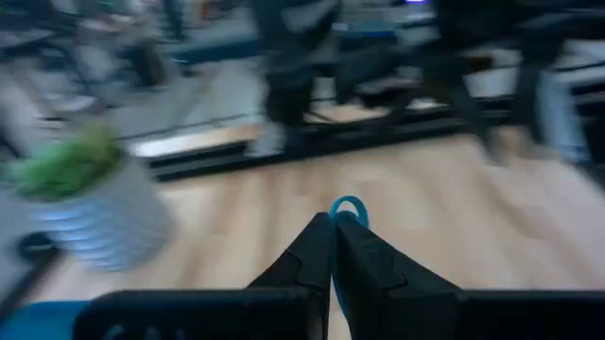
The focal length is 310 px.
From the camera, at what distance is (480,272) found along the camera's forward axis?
301mm

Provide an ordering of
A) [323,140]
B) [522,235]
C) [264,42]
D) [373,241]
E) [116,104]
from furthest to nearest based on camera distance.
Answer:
[116,104] > [323,140] > [264,42] > [522,235] > [373,241]

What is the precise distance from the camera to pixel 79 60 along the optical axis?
144.26 inches

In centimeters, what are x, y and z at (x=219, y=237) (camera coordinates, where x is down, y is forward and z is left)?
(8.8, 41.9, 11.7)

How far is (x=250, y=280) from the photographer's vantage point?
0.352m

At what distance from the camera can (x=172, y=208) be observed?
0.494 meters

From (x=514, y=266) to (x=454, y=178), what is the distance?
5.62 inches

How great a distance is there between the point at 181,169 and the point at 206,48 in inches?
16.81

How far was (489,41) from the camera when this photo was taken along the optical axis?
0.185 meters

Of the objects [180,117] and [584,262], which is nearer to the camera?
[584,262]

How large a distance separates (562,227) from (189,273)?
0.427 meters

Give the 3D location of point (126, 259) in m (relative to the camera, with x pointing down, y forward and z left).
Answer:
(0.113, 0.398, 0.235)

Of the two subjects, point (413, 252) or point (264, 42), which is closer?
point (413, 252)

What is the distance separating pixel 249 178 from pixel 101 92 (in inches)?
170.10

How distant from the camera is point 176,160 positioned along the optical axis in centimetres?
59.1

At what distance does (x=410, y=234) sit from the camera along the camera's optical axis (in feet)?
1.166

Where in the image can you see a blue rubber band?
(349, 208)

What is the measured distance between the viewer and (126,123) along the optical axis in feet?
10.331
